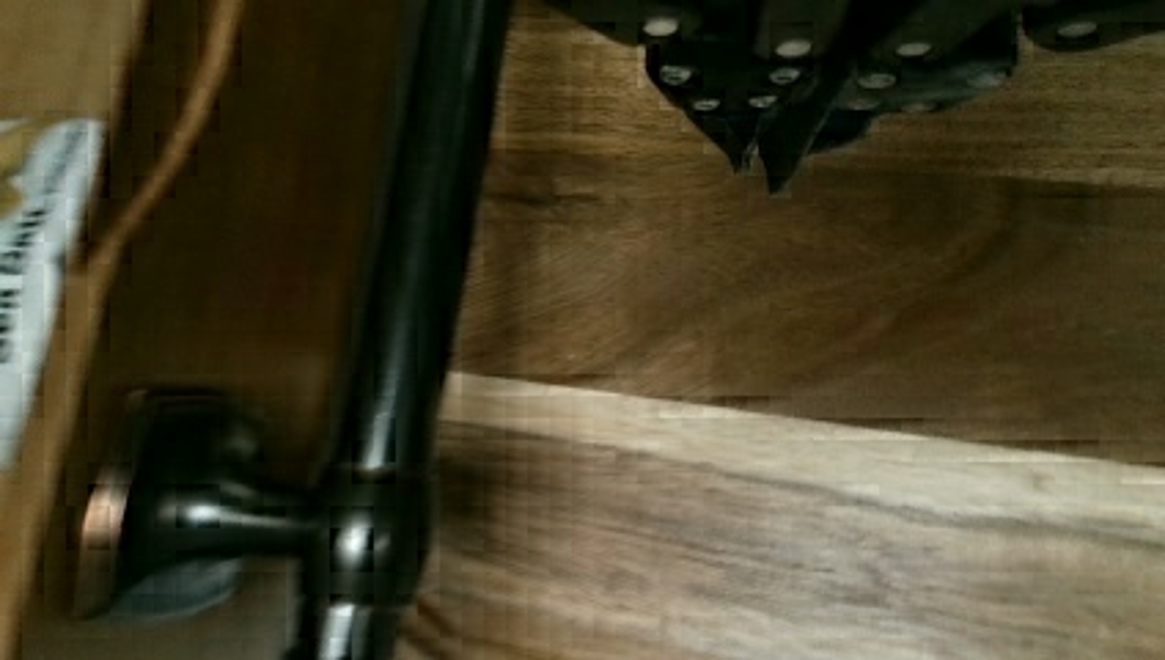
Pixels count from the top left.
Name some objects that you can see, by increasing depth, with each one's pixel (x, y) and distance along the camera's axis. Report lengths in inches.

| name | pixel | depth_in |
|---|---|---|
| black metal rail | [364, 565] | 7.1 |
| brown cord | [185, 136] | 7.8 |

